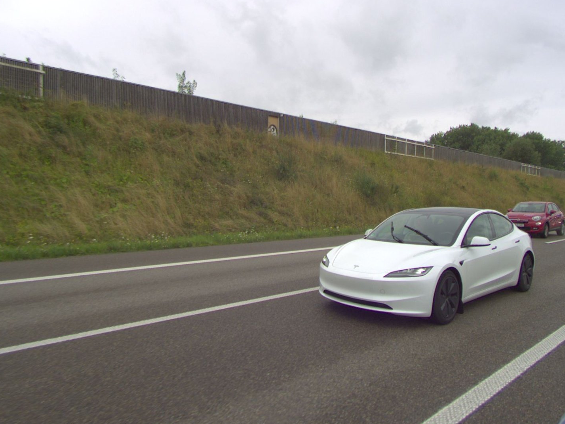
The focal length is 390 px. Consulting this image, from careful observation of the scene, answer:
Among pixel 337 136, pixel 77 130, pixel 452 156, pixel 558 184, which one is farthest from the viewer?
pixel 558 184

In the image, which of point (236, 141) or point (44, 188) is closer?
point (44, 188)

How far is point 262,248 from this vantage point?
1203 cm

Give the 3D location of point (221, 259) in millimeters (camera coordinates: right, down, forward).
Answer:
(-1506, 1142, 9813)

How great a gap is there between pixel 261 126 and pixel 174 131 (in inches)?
345

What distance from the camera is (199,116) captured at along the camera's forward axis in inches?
1070

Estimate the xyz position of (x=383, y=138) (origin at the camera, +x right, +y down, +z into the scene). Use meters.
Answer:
(10.62, -7.51, 41.46)

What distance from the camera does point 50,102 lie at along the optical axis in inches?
796

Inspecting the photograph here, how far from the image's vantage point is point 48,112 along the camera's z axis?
1934cm

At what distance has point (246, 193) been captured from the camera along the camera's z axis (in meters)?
21.1

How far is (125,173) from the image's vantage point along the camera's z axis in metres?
18.2

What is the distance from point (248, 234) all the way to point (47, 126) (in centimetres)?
1127

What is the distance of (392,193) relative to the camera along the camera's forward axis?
3025 cm

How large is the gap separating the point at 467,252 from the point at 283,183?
1889 centimetres

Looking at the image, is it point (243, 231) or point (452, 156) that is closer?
point (243, 231)

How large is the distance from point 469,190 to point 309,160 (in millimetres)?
21656

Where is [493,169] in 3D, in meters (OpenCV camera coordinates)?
(27.99, -5.50, 52.37)

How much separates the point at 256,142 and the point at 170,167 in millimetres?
8891

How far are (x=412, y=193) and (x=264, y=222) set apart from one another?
1749cm

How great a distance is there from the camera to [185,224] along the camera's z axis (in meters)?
16.8

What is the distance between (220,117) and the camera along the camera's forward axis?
2834 cm

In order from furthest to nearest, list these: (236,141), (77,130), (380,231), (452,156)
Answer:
1. (452,156)
2. (236,141)
3. (77,130)
4. (380,231)

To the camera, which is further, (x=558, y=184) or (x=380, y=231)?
(x=558, y=184)
